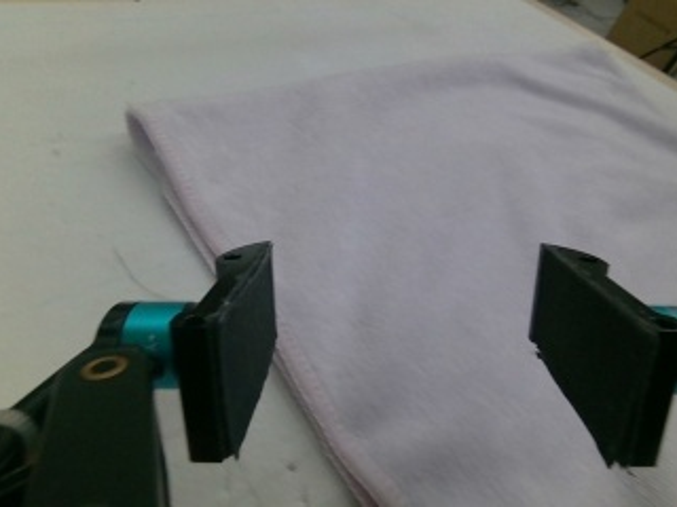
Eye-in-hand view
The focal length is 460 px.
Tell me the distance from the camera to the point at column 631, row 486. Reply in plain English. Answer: Along the camera's viewing axis, the point at column 631, row 486 is 14.1 cm out.
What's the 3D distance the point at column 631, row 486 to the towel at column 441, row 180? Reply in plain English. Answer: Going straight from the point at column 631, row 486 to the towel at column 441, row 180 covers 14.8 cm.
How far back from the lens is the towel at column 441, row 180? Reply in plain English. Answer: The range from the camera to the towel at column 441, row 180 is 22.9 cm.
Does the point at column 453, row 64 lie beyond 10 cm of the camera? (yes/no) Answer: yes
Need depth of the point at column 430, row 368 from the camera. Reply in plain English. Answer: The distance from the camera to the point at column 430, row 368 is 15.5 cm.
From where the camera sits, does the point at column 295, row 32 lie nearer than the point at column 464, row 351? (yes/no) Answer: no
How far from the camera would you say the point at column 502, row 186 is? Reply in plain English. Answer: Relative to the camera, the point at column 502, row 186 sits at a depth of 23.7 cm.
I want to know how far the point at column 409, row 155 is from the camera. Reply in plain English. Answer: In camera coordinates, the point at column 409, row 155 has a depth of 23.9 cm.
